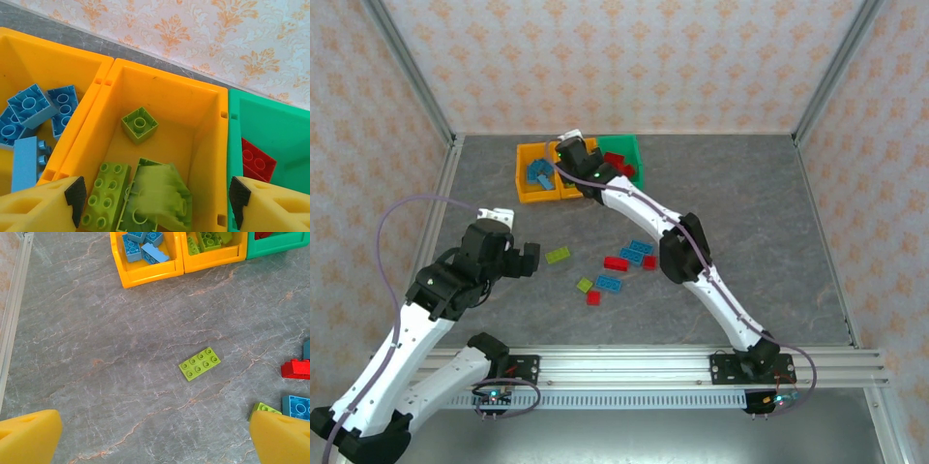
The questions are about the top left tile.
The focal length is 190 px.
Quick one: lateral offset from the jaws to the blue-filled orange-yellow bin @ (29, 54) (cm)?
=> Left 13.5 centimetres.
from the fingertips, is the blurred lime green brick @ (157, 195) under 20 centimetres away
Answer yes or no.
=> Yes.
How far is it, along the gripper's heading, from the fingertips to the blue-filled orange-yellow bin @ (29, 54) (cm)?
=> 13.7 centimetres.
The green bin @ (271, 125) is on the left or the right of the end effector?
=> Right.
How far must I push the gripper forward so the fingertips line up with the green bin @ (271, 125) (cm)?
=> 11.4 centimetres.
